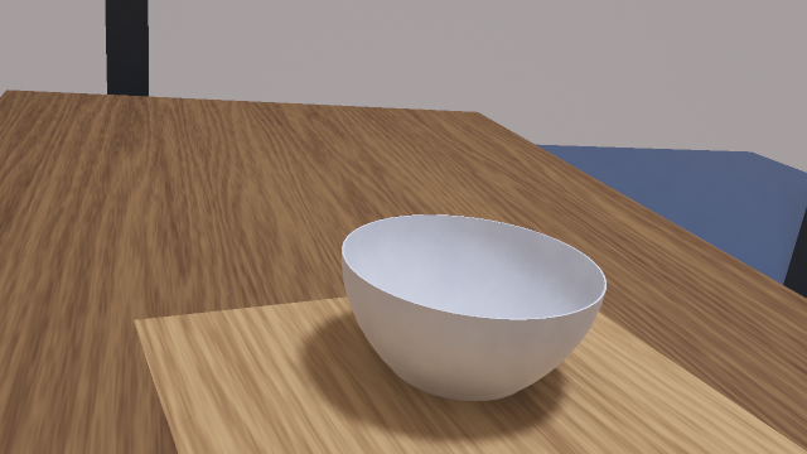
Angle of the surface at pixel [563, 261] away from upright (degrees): 9 degrees
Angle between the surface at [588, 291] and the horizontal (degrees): 77 degrees
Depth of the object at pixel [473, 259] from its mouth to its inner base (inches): 3.1 inches
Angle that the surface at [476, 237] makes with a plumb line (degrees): 11 degrees
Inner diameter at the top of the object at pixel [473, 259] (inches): 7.1 inches
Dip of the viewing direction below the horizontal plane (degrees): 20 degrees
